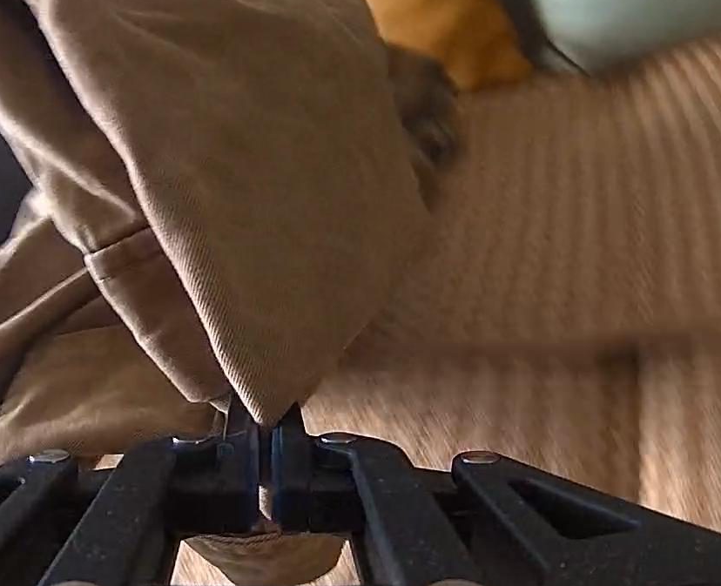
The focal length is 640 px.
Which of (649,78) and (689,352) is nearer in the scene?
(689,352)

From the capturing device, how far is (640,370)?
0.30 meters

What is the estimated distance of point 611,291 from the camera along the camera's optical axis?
1.151 feet

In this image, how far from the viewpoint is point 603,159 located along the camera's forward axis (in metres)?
0.45

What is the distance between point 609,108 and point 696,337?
263mm

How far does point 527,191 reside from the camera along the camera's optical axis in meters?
0.46

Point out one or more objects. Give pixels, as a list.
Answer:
- trousers [198,176]

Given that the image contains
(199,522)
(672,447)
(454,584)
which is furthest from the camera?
(672,447)

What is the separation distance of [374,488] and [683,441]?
0.23 m

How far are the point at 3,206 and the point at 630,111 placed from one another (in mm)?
639

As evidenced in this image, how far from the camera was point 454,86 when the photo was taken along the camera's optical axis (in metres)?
0.61

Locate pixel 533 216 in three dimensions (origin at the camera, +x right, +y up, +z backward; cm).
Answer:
(11.7, 5.0, -43.1)

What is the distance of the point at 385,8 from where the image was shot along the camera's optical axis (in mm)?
595

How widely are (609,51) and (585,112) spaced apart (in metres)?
0.10

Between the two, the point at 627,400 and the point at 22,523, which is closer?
the point at 22,523

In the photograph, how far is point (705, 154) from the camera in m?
0.40

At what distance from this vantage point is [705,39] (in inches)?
20.15

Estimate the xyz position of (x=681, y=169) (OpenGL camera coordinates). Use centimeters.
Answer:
(21.9, 7.9, -40.0)
